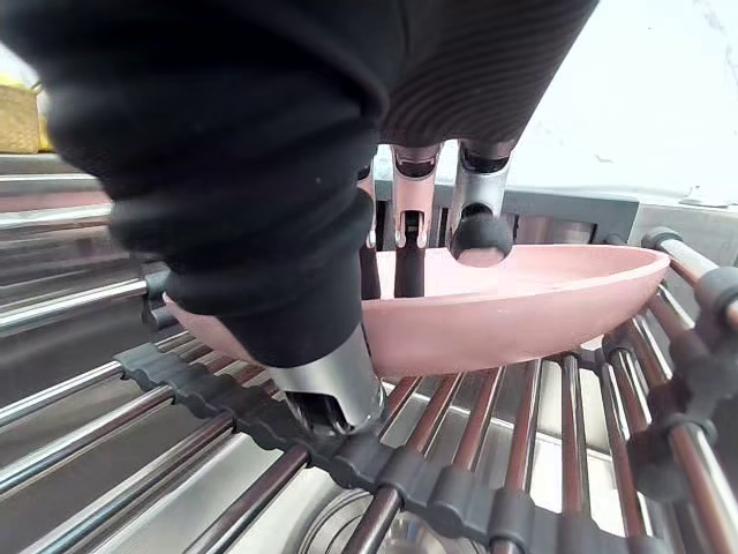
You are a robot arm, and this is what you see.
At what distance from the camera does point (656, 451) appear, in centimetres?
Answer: 7.9 cm
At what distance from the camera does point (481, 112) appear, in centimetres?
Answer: 7.9 cm
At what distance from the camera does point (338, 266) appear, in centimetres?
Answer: 6.2 cm
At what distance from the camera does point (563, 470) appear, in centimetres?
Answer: 9.9 cm
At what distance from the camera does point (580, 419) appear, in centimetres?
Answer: 11.6 cm
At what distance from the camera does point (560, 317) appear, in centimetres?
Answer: 8.6 cm
